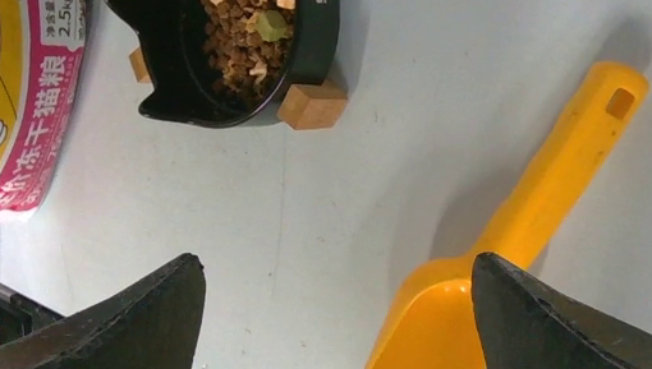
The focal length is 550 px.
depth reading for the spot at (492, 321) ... 126 mm.
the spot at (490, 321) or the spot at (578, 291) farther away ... The spot at (578, 291).
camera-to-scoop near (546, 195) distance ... 242 mm.
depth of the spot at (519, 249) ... 251 mm.
